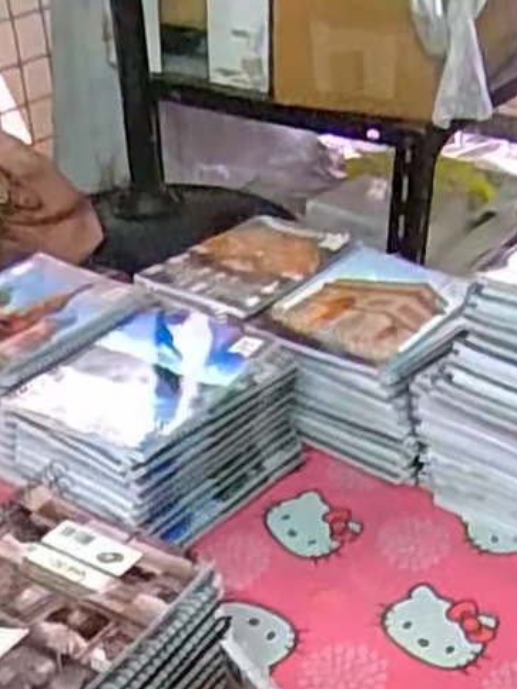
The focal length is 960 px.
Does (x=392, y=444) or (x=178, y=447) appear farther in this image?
(x=392, y=444)

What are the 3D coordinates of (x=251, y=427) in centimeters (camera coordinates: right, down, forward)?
(-0.6, 7.4, 84.1)

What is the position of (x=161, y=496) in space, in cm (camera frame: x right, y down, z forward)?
(-7.8, 12.3, 77.1)

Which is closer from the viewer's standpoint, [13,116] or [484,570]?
[484,570]

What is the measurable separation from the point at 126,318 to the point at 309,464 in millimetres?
222

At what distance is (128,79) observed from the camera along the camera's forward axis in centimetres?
140.9

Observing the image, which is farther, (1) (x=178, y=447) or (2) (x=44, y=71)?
(2) (x=44, y=71)

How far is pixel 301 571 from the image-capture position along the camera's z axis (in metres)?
0.773

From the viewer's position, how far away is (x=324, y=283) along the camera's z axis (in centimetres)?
95.4

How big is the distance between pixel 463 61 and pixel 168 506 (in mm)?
596

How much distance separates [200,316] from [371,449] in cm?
20.5

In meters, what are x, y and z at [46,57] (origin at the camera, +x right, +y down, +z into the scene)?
(-0.285, -0.380, 1.373)

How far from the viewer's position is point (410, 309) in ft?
2.978

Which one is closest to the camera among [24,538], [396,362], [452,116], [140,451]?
[24,538]

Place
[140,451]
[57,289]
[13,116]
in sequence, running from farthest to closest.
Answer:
[13,116], [57,289], [140,451]

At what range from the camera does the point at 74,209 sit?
1143mm

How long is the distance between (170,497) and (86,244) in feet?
1.504

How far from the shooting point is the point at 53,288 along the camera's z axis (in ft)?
3.187

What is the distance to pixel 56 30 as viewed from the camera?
4.448ft

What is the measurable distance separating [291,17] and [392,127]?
19.3cm

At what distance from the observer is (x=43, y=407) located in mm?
783

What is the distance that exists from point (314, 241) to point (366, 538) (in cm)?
36.8

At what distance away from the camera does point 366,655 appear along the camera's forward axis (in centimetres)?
69.1
